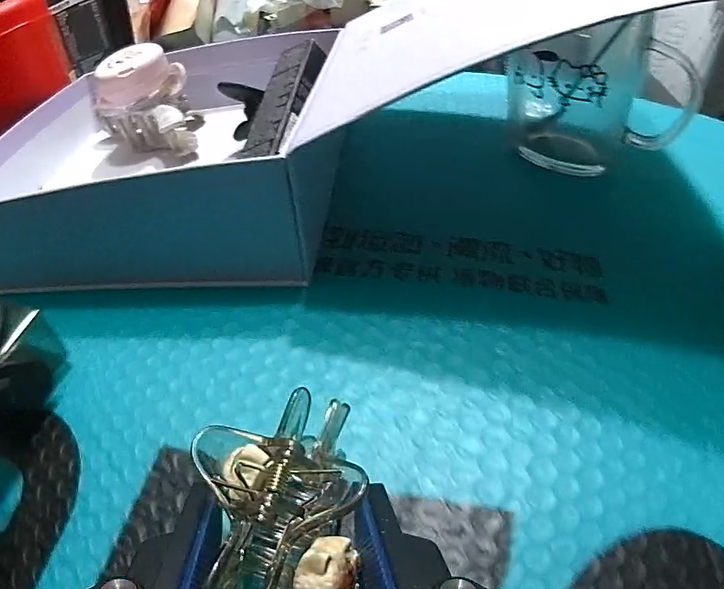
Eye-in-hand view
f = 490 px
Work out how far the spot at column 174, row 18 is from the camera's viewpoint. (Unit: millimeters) approx. 395 millimetres
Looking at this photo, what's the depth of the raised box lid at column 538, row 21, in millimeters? approx. 136 millimetres
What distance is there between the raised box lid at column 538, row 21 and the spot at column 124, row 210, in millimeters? approx. 167 millimetres
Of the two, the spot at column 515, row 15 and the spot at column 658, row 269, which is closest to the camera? the spot at column 515, row 15
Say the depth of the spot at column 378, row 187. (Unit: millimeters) approx. 253 millimetres
